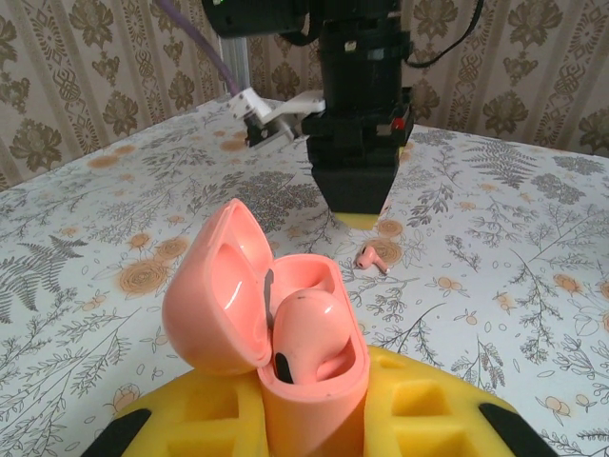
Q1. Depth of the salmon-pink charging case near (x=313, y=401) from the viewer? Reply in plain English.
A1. From the lens, the salmon-pink charging case near (x=313, y=401) is about 0.061 m away.

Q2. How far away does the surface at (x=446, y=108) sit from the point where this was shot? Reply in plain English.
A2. By my estimate, the surface at (x=446, y=108) is 0.647 m from the camera.

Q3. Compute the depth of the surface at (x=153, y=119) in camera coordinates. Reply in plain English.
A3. The distance between the lens and the surface at (x=153, y=119) is 0.667 m.

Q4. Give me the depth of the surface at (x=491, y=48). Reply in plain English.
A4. The camera sees the surface at (x=491, y=48) at a depth of 0.567 m.

